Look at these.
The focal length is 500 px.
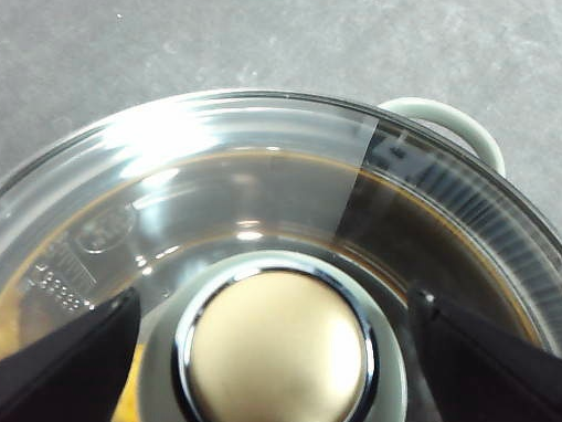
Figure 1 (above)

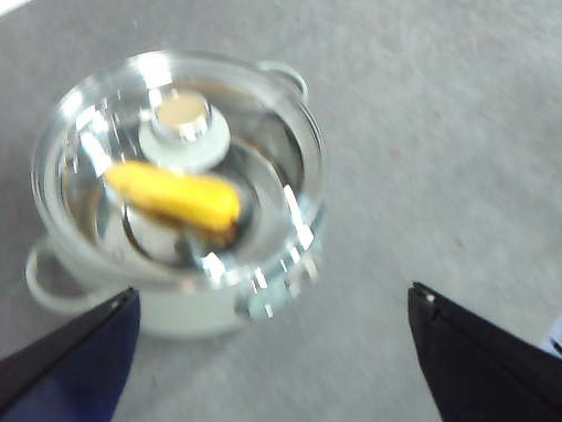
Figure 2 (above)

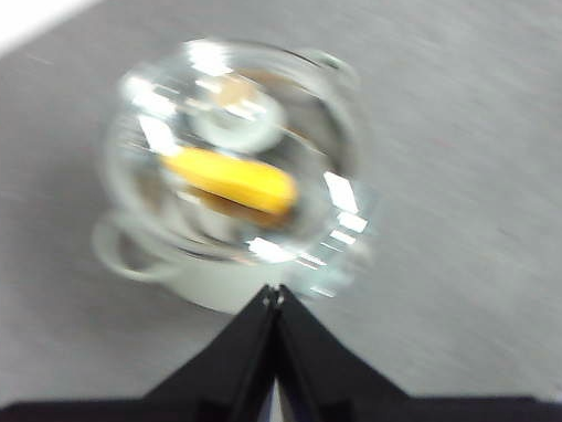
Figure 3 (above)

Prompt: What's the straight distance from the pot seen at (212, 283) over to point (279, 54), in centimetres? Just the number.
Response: 24.3

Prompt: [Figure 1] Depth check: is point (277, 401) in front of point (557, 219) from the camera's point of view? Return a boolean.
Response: true

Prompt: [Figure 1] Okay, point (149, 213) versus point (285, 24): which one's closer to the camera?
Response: point (149, 213)

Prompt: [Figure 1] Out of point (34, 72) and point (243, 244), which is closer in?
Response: point (243, 244)

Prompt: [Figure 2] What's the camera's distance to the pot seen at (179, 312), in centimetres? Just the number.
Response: 40.7

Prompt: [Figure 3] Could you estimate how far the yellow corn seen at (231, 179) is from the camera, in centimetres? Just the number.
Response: 50.8

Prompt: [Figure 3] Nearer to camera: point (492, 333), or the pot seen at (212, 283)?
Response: pot seen at (212, 283)

